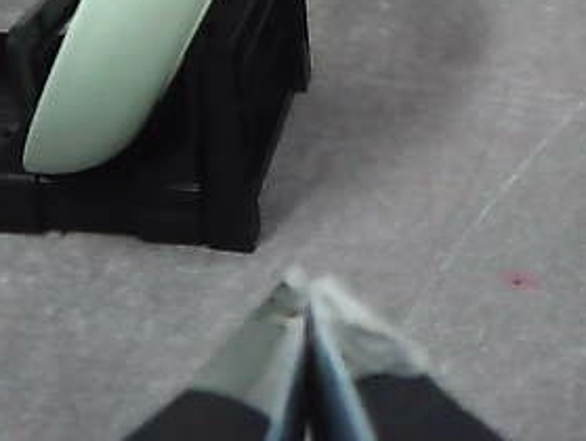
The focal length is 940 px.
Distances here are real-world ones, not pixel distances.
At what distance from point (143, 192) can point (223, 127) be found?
0.142 feet

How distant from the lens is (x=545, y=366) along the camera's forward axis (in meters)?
0.28

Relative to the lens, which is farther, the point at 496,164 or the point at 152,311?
the point at 496,164

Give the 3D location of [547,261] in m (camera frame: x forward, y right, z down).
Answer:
(0.310, 0.083, 0.013)

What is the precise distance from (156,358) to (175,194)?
0.06 meters

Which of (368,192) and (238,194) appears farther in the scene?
(368,192)

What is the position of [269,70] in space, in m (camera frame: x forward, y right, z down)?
(0.344, -0.009, -0.055)

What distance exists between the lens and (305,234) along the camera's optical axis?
0.33 meters

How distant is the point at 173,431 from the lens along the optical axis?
9.0cm

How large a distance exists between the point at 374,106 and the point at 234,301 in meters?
0.12

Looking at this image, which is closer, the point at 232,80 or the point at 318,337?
the point at 318,337

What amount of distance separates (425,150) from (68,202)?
0.13m

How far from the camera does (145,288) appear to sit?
31.7 cm

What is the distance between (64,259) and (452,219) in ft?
0.44

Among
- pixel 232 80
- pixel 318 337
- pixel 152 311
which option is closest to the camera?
pixel 318 337

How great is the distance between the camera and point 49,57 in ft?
1.09

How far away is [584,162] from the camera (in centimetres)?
34.8

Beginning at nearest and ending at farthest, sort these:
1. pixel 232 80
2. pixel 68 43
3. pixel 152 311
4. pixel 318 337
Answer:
pixel 318 337, pixel 68 43, pixel 232 80, pixel 152 311

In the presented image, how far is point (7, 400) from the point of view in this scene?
0.28 metres

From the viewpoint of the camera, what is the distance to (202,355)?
0.960 ft

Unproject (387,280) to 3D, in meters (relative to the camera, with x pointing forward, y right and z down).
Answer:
(0.310, 0.031, 0.019)

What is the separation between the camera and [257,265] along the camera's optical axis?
1.053ft

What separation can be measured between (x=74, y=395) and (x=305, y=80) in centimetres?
17.6
